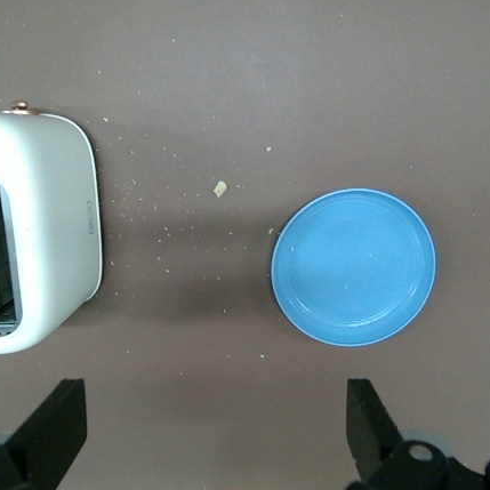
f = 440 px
1. left or right of the jaws: the blue plate seen at (352, 273)
right
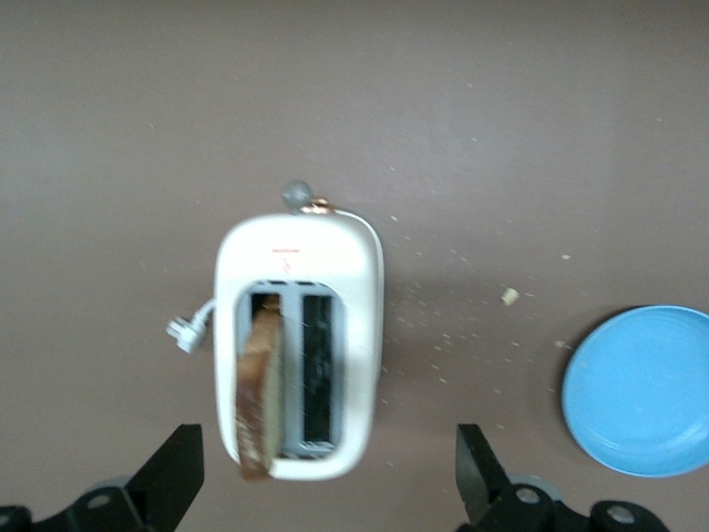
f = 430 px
2. left or right of the jaws: the bread slice seen at (259, 366)
left
